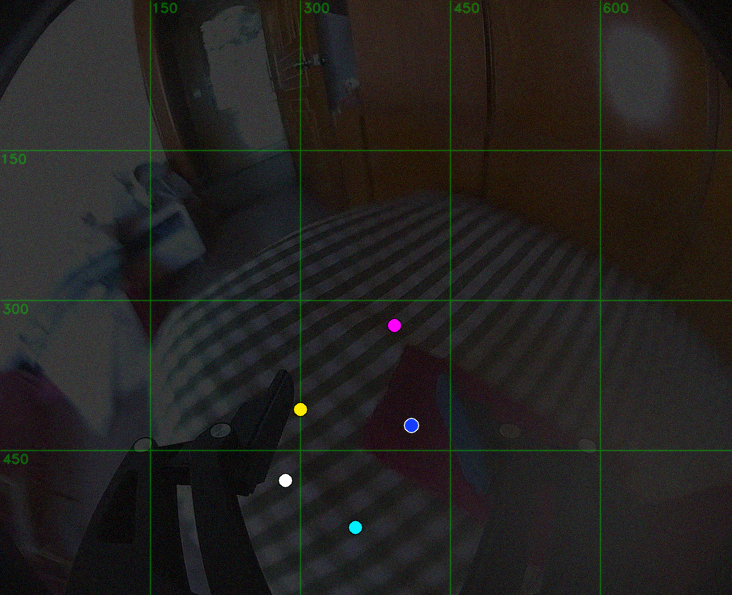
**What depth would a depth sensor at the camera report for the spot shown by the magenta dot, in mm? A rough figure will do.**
315

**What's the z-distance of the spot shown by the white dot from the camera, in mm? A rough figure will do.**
202

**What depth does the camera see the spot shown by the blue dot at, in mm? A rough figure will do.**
229

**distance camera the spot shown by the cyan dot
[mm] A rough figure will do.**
171

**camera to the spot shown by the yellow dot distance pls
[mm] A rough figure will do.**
251

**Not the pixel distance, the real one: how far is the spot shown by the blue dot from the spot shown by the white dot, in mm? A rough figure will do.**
122

